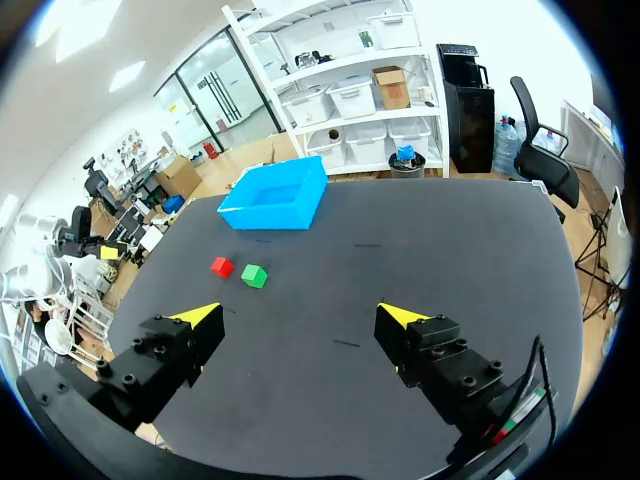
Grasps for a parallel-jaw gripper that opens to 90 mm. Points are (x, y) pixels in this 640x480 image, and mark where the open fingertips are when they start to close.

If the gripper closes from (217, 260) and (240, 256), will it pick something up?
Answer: No

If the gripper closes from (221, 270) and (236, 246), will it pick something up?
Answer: No

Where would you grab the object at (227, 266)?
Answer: [[213, 278], [236, 259]]

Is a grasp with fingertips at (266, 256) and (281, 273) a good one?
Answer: No

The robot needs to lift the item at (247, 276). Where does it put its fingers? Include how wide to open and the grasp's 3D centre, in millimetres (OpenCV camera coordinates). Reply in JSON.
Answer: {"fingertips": [[246, 294], [265, 263]], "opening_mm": 68, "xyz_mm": [-94, 82, 370]}

